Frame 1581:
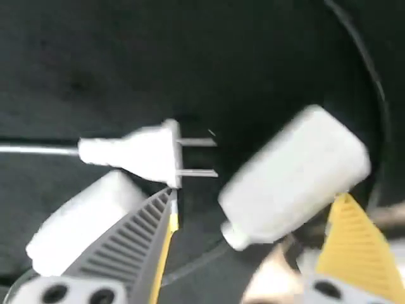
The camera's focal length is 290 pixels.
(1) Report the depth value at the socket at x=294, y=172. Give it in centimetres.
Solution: About 10.3 cm.
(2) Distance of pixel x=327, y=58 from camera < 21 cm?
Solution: Yes.
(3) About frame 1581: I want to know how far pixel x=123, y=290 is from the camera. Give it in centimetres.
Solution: About 7.1 cm.
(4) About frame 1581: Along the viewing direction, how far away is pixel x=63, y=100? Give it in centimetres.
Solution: About 11.3 cm.
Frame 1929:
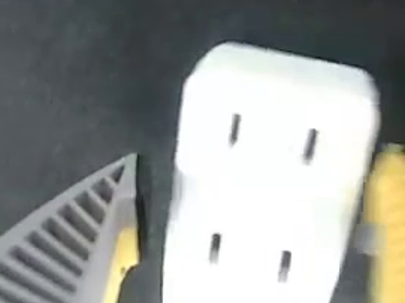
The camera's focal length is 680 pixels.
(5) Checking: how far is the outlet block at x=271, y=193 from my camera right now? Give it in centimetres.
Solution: About 11.0 cm.
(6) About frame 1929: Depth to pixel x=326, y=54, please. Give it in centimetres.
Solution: About 12.3 cm.
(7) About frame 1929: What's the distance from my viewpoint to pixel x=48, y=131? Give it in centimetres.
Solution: About 13.8 cm.
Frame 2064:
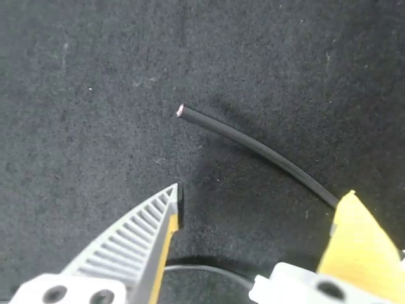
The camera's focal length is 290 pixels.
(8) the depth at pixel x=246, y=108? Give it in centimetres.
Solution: About 13.2 cm.
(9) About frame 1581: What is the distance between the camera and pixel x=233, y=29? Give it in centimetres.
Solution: About 10.1 cm.
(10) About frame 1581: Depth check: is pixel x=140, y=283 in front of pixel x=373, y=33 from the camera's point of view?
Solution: Yes.
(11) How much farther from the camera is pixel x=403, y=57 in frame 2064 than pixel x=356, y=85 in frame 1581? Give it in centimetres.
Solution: 2.1 cm.
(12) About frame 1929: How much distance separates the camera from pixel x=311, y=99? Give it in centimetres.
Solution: About 10.3 cm.
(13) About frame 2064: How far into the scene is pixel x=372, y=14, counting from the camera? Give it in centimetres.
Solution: About 12.7 cm.
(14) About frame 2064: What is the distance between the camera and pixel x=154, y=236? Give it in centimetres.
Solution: About 9.4 cm.
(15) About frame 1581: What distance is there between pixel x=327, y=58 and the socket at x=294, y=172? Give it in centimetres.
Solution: About 4.3 cm.
